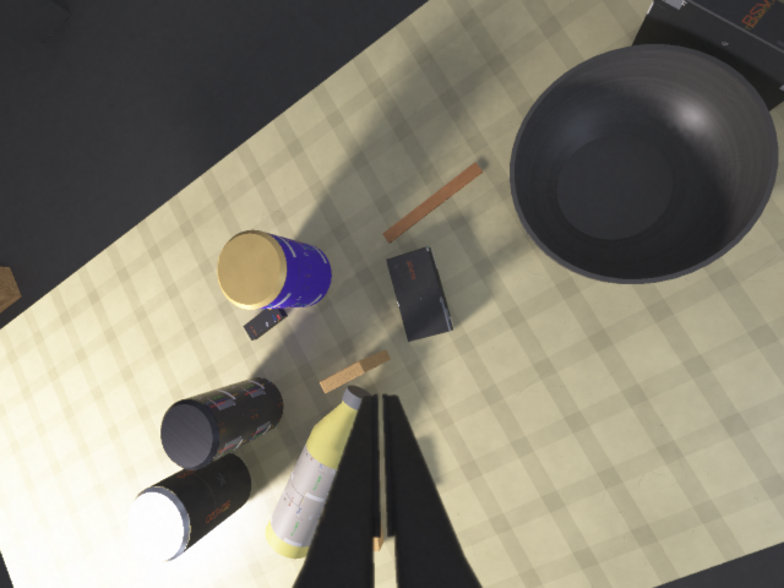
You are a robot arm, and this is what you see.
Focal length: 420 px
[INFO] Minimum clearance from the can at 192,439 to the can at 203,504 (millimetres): 37 mm
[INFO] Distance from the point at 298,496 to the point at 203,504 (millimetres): 96 mm
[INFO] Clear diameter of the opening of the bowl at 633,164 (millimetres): 182 mm
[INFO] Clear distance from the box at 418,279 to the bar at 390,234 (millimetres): 20 mm
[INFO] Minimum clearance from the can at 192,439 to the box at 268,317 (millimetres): 44 mm
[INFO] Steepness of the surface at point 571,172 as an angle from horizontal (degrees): 0 degrees
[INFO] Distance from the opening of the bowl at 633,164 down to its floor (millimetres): 70 mm
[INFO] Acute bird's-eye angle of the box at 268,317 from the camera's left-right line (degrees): 34 degrees
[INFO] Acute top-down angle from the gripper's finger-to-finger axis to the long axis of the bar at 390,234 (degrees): 33 degrees
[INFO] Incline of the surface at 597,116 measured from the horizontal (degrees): 42 degrees
